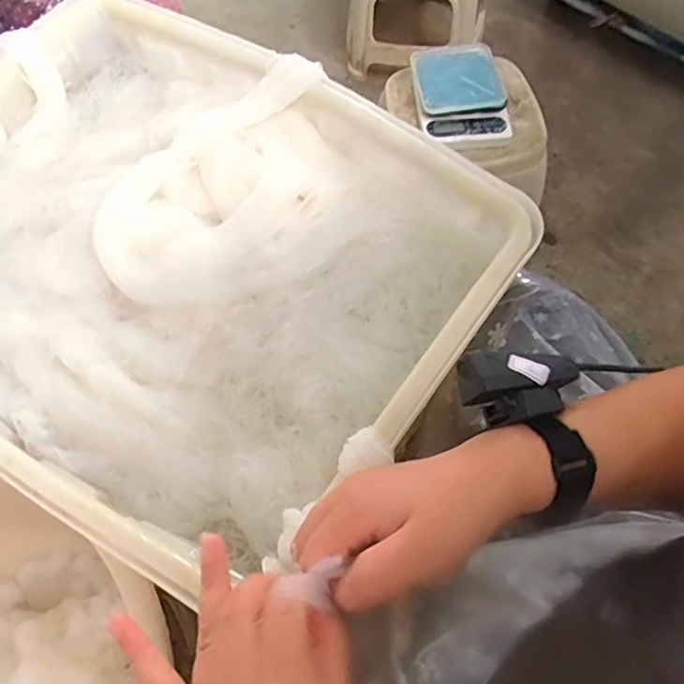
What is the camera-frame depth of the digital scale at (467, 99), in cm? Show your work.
Edge pixels: (453, 46), (466, 142)
Physical size across the view ~ 14.8 cm
Size in the image = sqrt((466 - 453)**2 + (142 - 46)**2) = 97 px
Focal length ~ 550 px
Depth = focal length * physical size / size in the image = 550 * 14.8 / 97 = 83.9 cm
